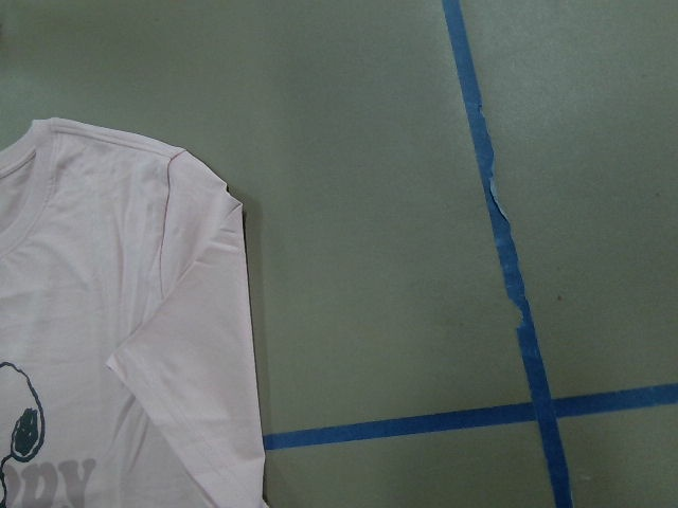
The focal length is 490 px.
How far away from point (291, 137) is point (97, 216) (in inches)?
6.64

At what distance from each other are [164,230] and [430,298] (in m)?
0.198

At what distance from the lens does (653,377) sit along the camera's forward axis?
25.1cm

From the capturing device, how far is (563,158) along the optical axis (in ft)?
0.907

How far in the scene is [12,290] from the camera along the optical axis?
0.400m

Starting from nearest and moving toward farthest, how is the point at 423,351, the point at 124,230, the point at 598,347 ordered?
the point at 598,347 → the point at 423,351 → the point at 124,230

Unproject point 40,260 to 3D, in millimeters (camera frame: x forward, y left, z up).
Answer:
(393, 241, -7)

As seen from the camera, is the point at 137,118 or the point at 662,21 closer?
the point at 662,21

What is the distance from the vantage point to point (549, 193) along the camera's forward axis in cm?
27.7

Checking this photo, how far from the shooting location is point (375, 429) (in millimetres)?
293

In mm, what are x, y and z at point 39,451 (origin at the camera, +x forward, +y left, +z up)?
(373, 230, -152)

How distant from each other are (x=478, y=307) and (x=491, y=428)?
6.7 centimetres

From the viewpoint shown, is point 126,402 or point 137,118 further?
point 137,118

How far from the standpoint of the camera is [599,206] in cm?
26.8

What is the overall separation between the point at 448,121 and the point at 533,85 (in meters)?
0.052

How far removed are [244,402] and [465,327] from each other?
149 millimetres

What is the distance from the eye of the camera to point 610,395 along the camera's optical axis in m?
0.256

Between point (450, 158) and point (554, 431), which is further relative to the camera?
point (450, 158)

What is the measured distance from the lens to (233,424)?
31.6cm

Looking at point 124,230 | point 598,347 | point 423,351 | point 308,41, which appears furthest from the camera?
point 124,230

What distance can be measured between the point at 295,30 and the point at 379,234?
15.9 cm

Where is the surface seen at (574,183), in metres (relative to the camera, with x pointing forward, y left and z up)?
(0.273, -0.131, 0.038)

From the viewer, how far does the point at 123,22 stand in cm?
39.4
